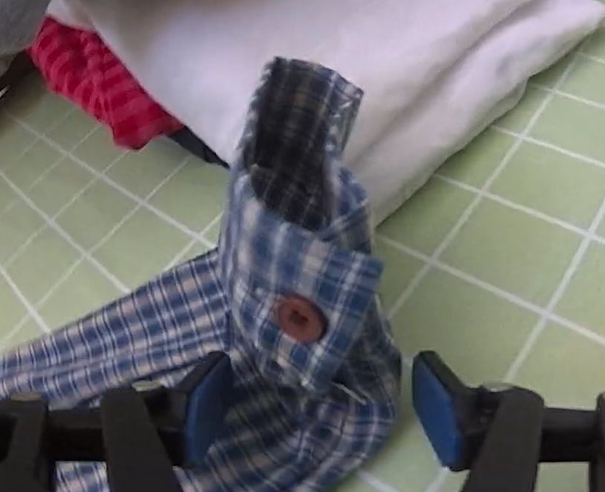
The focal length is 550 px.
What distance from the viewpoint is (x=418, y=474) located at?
15.2 centimetres

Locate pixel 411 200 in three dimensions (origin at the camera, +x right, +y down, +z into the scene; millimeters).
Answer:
(45, -19, 224)

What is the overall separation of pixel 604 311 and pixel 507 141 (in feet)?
0.303

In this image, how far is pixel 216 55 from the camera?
0.681 ft

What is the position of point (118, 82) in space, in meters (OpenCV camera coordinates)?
(-0.090, -0.078, 0.250)

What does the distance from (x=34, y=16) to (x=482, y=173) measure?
18.4 centimetres

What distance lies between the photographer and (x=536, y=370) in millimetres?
163

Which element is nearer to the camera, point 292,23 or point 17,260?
point 292,23

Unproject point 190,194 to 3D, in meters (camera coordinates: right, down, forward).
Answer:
(-0.054, -0.024, 0.263)

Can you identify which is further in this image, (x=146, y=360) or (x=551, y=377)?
(x=146, y=360)

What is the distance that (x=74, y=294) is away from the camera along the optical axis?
0.245 metres

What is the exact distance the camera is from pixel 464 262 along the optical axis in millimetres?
197

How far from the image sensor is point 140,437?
77mm

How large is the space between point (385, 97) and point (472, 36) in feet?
0.173

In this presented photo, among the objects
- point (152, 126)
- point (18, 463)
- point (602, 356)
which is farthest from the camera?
point (152, 126)

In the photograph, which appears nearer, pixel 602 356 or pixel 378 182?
pixel 602 356

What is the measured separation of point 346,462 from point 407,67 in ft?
0.475

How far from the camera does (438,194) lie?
0.725 ft

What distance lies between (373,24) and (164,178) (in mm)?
133

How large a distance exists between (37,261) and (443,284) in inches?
8.05

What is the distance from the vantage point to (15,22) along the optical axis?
0.158m

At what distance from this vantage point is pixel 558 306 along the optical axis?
0.174 metres

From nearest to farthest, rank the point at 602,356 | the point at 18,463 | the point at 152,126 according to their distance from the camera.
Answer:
the point at 18,463 → the point at 602,356 → the point at 152,126
